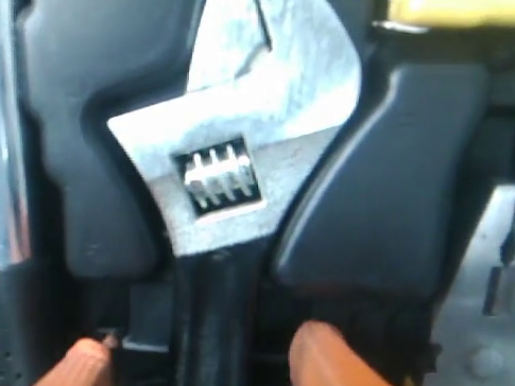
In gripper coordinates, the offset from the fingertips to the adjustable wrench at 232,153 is zero centimetres to the right, five centimetres up and one centimetre forward.
